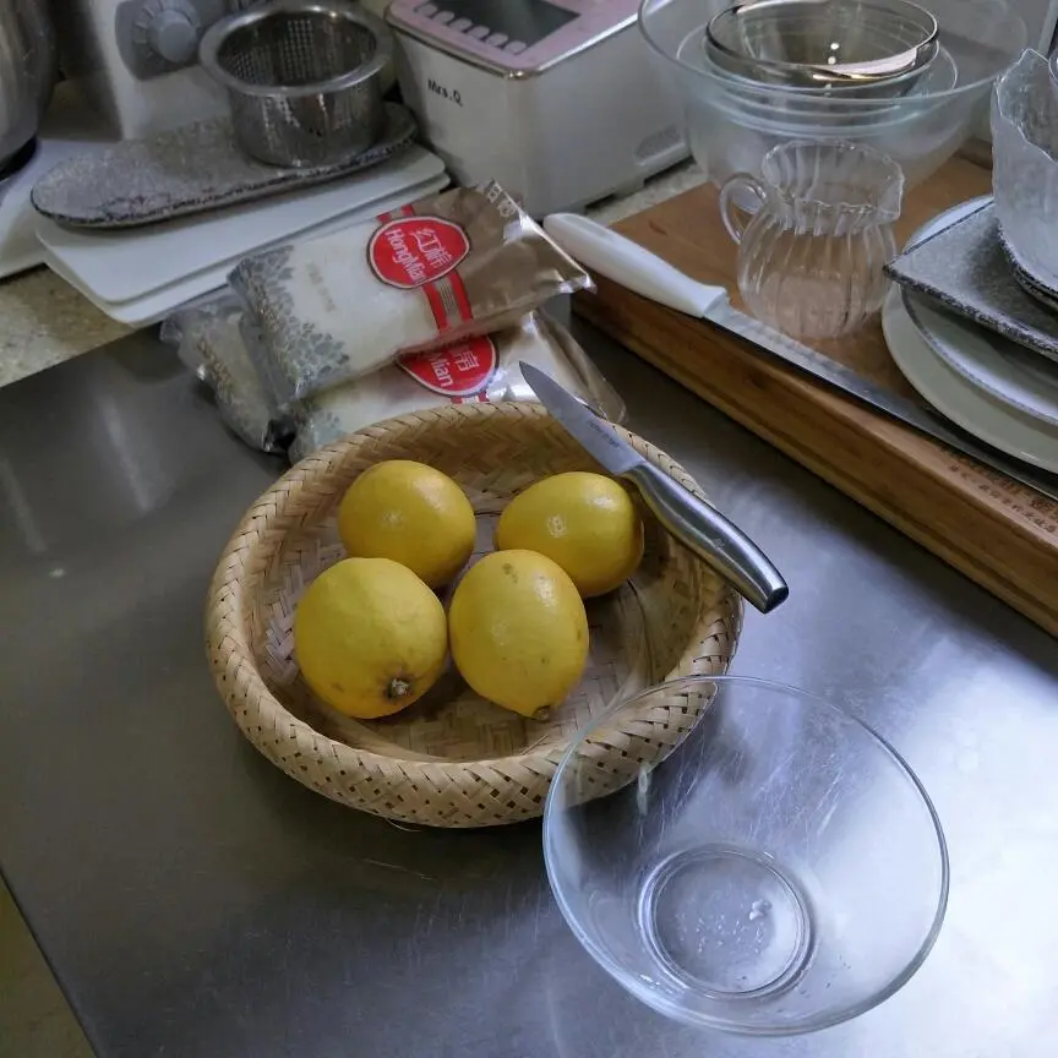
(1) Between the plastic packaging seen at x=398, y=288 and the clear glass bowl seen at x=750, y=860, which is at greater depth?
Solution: plastic packaging
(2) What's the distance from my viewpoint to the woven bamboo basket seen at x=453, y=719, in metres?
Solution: 0.819
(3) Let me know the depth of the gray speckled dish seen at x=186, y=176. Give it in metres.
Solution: 1.124
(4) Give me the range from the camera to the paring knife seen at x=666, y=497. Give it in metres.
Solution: 0.829
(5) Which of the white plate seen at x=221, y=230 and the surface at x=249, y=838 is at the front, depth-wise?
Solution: surface at x=249, y=838
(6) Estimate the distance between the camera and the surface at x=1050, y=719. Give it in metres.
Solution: 0.836
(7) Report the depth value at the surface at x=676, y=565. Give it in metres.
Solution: 0.859
